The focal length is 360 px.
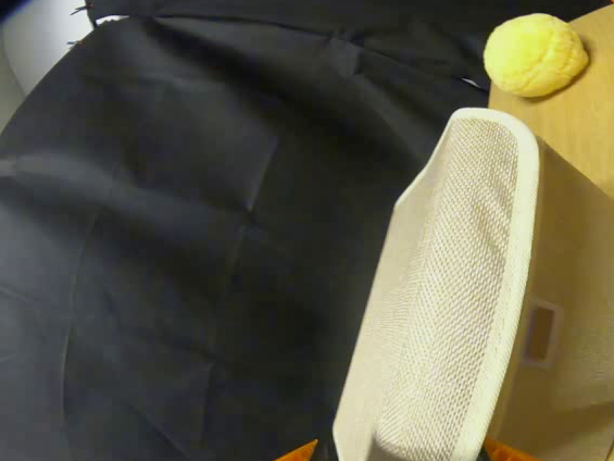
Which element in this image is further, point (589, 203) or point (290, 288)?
point (290, 288)

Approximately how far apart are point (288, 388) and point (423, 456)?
0.680 metres

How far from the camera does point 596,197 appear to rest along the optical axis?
0.169 meters

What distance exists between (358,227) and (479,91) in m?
0.597

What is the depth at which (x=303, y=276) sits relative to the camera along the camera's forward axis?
0.798m

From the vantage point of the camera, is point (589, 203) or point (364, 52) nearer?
point (589, 203)

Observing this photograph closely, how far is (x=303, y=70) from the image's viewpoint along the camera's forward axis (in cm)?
90.9

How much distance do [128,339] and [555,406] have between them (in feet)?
2.586

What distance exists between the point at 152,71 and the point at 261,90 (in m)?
0.340

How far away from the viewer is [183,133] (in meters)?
0.837

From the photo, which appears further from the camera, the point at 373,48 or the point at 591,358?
the point at 373,48

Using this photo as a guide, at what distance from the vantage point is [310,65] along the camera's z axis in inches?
35.76

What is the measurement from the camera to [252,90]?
0.888m

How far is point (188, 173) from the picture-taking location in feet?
2.673

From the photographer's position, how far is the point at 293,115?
0.898 metres

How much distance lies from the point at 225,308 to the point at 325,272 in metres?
0.244

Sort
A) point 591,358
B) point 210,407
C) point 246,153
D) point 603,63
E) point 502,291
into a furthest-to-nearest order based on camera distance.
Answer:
1. point 246,153
2. point 210,407
3. point 603,63
4. point 591,358
5. point 502,291

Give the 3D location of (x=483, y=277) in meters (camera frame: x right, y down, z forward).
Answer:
(0.068, 0.020, 0.125)

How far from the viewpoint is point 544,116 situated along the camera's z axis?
1.362 ft

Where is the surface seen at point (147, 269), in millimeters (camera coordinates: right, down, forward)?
(-361, 79, 742)

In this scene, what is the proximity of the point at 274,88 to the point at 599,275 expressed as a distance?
92.8 cm

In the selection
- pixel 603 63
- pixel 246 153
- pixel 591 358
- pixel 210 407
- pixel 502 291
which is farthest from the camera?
pixel 246 153

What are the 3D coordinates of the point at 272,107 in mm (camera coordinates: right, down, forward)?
(-106, -373, 889)
